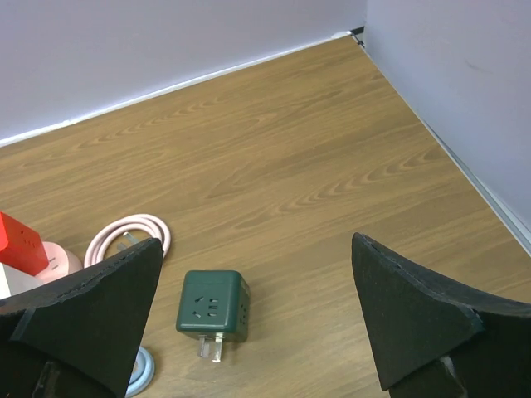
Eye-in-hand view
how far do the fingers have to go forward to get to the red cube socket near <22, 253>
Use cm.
around 10.0 cm

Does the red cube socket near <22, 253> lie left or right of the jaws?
left

